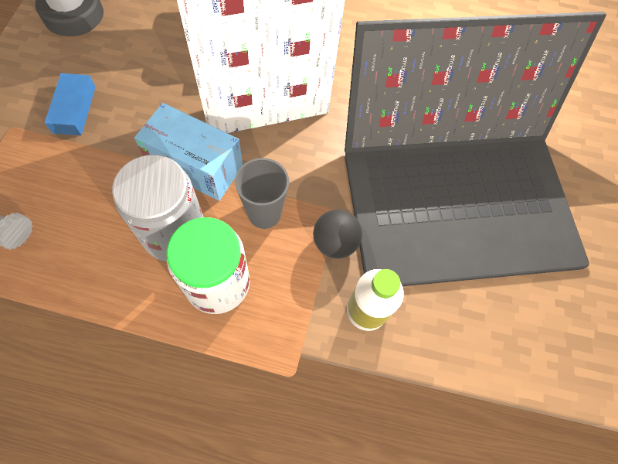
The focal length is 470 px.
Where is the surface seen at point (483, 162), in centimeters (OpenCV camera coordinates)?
(26.8, -10.7, 71.9)

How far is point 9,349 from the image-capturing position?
3.863 ft

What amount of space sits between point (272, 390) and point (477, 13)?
94.9 cm

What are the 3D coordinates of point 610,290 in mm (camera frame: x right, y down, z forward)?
(427, 82, 661)

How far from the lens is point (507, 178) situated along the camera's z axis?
2.328 ft

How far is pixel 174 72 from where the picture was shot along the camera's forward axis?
770 millimetres

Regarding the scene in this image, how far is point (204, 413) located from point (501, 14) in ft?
3.545

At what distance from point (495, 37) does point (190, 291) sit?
1.618ft

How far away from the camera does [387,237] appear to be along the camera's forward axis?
662mm

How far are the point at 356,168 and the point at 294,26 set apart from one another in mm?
222

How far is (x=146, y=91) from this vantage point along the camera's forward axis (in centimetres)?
75.2

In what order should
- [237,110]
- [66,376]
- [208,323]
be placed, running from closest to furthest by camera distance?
[208,323], [237,110], [66,376]

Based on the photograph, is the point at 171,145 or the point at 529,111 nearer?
the point at 171,145

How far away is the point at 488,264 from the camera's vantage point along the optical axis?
0.653 m

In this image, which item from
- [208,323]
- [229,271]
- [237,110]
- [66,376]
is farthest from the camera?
[66,376]

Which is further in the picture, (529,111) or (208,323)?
(529,111)

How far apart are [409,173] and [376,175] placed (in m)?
0.051

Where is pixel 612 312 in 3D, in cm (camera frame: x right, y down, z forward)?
(42.2, 11.1, 64.9)

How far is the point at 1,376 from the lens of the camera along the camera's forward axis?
1.152 meters

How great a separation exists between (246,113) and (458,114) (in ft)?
1.023

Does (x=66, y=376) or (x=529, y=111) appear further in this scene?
(x=66, y=376)

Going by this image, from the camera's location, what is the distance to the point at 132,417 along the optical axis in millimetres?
1131

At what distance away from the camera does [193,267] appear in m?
0.508
